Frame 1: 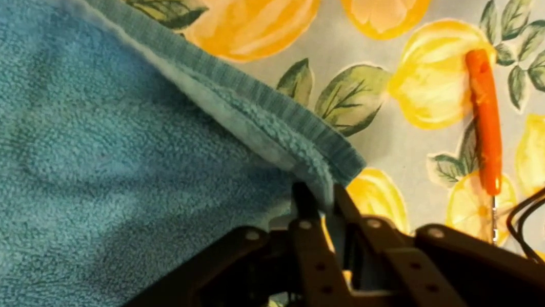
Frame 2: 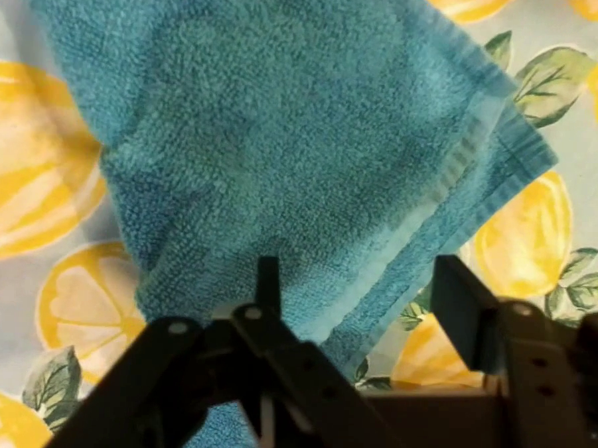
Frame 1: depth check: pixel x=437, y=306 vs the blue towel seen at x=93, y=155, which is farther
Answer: The blue towel seen at x=93, y=155
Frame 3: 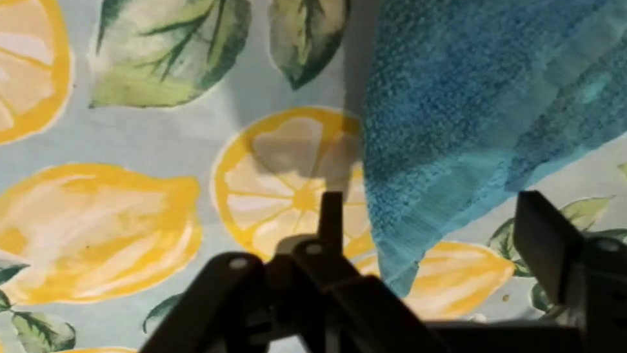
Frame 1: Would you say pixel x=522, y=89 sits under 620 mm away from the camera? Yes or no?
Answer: Yes
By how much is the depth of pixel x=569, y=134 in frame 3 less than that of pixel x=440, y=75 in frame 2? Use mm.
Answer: 64 mm
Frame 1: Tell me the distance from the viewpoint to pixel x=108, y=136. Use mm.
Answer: ~155 mm
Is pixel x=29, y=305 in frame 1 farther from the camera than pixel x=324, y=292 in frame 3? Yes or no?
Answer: Yes
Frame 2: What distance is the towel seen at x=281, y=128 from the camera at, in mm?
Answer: ~199 mm
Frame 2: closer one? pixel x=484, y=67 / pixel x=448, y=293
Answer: Pixel x=448, y=293
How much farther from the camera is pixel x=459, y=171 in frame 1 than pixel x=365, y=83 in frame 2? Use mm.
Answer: 65 mm
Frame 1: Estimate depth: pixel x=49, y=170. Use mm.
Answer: ~149 mm
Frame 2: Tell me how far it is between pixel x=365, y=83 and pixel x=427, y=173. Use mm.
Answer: ~53 mm
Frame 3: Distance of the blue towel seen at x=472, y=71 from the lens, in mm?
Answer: ~137 mm
